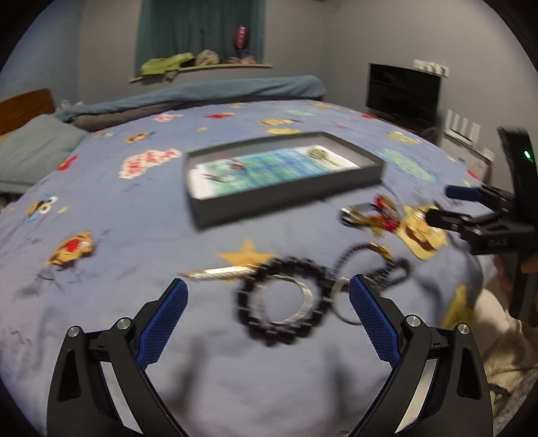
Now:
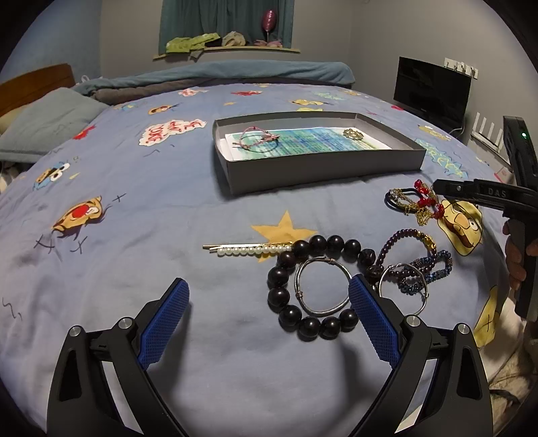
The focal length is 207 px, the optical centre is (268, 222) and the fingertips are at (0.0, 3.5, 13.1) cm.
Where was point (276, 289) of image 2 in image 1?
[241, 306]
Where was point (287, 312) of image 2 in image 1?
[250, 323]
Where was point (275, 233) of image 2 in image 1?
[239, 258]
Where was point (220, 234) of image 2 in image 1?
[194, 263]
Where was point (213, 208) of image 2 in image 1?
[187, 240]
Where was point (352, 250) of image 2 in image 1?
[307, 268]
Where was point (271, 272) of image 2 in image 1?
[237, 292]
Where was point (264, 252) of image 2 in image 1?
[231, 276]
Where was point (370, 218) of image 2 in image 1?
[325, 237]
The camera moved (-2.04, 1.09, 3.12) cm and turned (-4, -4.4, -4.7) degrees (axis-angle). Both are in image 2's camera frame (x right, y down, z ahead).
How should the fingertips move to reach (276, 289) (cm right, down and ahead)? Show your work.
In image 1: (241, 306)
Lens distortion: too large to triangulate
Depth by eye ≈ 13.1 cm
Right of the camera ≈ 0.5 cm
Down from the camera ≈ 4.4 cm
From the fingertips = (right, down, depth) − fingertips = (0.5, 4.4, 13.1) − (0.0, 3.5, 13.1) = (0.5, 0.9, 0.0) cm
Between the fingers? yes
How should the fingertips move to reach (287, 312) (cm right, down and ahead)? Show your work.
In image 1: (250, 323)
Lens distortion: too large to triangulate
Depth by eye ≈ 12.2 cm
Right of the camera ≈ 1.2 cm
Down from the camera ≈ 5.7 cm
From the fingertips = (right, down, depth) − fingertips = (1.2, 5.7, 12.2) − (0.0, 3.5, 13.1) = (1.2, 2.2, -0.9) cm
Between the fingers? no
